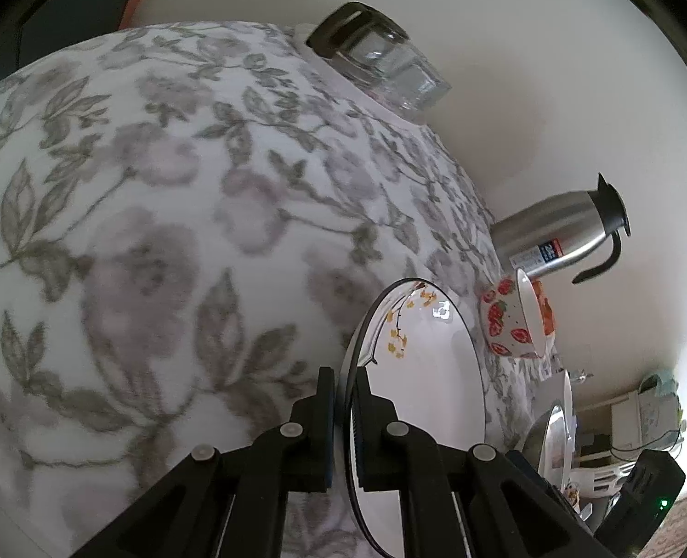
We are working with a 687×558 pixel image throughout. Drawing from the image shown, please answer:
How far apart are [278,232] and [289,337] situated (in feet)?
0.21

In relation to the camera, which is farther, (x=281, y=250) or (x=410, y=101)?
(x=410, y=101)

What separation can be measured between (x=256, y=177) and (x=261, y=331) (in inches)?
3.97

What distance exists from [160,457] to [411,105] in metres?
0.49

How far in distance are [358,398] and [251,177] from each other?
0.15 meters

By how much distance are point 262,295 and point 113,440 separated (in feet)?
0.35

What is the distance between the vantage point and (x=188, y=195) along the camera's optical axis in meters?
0.14

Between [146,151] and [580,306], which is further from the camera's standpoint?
[580,306]

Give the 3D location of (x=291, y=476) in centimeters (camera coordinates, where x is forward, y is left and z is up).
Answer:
(6.0, 1.4, -5.1)

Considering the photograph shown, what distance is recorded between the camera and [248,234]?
6.02 inches

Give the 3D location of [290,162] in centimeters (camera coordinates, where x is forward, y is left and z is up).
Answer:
(19.6, 3.9, 8.7)

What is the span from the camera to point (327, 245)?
18.9cm

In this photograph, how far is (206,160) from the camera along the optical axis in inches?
5.97

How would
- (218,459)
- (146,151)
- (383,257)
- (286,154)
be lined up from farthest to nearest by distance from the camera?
(383,257) > (286,154) > (146,151) > (218,459)

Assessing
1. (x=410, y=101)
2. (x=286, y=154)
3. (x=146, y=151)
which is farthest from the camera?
(x=410, y=101)

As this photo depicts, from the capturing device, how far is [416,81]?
0.32 m

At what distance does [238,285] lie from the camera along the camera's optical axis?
5.46 inches

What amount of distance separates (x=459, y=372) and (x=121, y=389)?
216 millimetres

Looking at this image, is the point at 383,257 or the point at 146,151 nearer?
the point at 146,151

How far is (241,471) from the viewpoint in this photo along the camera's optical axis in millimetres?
59

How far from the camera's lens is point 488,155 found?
489mm

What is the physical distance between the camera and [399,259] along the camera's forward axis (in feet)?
0.77

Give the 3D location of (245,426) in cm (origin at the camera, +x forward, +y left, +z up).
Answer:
(11.3, 4.6, -6.8)
